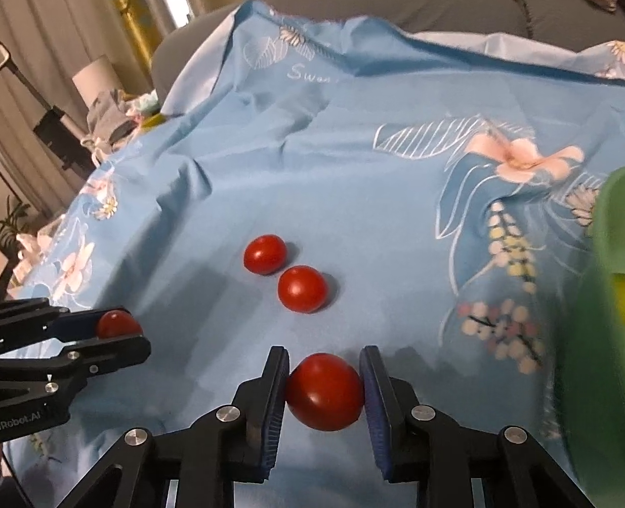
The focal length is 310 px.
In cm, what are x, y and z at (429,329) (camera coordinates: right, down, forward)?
(6.2, 3.9, 15.3)

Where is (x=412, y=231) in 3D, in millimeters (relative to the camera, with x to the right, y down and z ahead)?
(67, -15, 201)

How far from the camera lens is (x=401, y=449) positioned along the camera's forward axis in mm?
65

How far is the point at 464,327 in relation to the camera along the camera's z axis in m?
0.137

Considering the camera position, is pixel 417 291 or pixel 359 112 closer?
pixel 417 291

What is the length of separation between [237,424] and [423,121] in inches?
12.22

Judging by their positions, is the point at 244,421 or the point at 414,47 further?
the point at 414,47

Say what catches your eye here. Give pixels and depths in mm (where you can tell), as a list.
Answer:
- lamp (95, 75): 776 mm
- green bowl (594, 332)

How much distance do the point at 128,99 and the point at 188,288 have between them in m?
0.739

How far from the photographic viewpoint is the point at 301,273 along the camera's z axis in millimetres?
175

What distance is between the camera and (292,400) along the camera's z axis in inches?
3.98

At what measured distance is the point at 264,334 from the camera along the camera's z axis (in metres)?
0.180

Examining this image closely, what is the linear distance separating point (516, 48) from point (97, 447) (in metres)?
0.646

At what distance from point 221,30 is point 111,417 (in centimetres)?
59.6

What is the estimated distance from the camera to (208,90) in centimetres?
53.8

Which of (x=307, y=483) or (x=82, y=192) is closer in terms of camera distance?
(x=307, y=483)

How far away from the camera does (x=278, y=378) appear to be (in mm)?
97

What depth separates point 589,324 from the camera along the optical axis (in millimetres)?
76
